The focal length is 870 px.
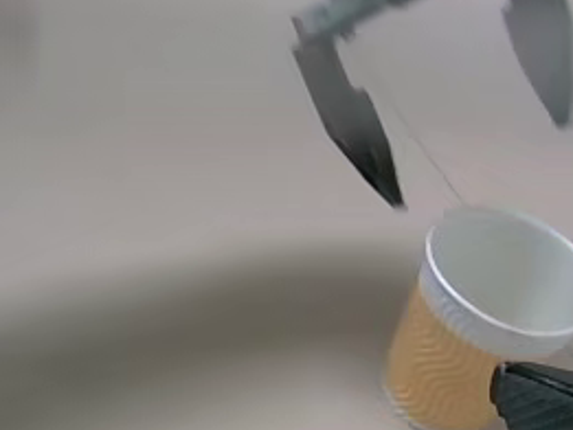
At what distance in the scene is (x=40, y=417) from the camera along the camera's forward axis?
354 millimetres

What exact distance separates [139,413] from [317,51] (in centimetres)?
16.9

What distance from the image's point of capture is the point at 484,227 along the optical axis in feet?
1.308

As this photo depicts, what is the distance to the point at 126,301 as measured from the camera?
41.5 cm

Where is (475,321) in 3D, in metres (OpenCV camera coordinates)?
(0.072, 0.042, 0.355)

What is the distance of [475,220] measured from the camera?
395 mm

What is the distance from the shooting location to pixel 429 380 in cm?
39.2

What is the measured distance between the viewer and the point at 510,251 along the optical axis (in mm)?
404

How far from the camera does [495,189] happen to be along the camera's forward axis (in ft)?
1.822

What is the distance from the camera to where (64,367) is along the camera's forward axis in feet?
1.239

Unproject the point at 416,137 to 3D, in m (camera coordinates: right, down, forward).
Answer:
(0.078, -0.047, 0.574)

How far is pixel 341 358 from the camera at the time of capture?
1.389 feet

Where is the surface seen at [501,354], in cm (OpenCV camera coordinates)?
(8.4, 5.7, 36.4)
